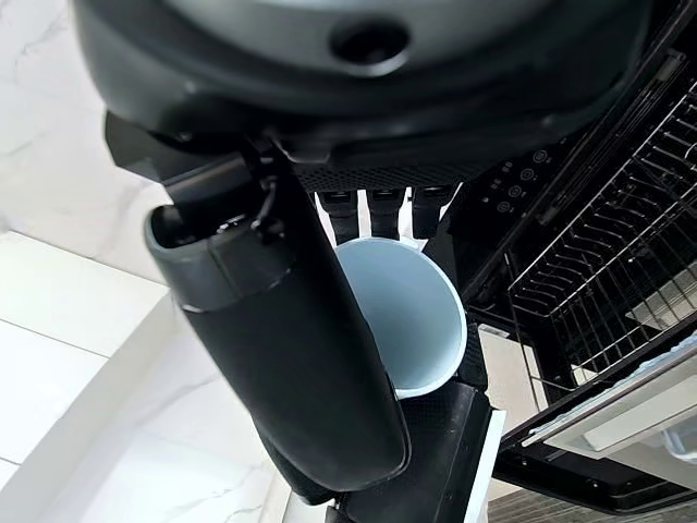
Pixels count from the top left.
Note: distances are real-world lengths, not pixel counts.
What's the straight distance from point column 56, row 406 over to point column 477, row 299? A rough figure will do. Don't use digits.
One thousand one hundred thirteen millimetres
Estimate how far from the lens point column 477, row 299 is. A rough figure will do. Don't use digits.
Five hundred ninety-eight millimetres
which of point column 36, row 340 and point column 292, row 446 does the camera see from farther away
Point column 36, row 340
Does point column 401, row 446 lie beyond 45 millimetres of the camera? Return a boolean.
True
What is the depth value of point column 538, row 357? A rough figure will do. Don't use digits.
Five hundred thirty-seven millimetres
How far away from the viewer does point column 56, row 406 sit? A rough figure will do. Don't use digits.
Eight hundred ninety millimetres
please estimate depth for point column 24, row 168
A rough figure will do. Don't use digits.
Nine hundred fifty-six millimetres
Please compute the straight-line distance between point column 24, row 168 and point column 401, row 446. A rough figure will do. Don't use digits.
One thousand three hundred thirty-one millimetres
